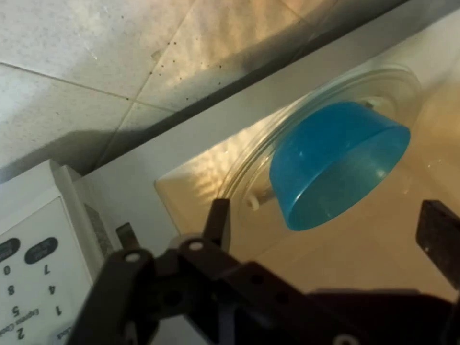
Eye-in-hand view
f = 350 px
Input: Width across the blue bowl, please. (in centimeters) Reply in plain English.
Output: The breadth of the blue bowl is about 9.7cm.
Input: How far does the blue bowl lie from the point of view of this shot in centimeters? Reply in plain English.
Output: In camera coordinates, the blue bowl has a depth of 23.2cm.
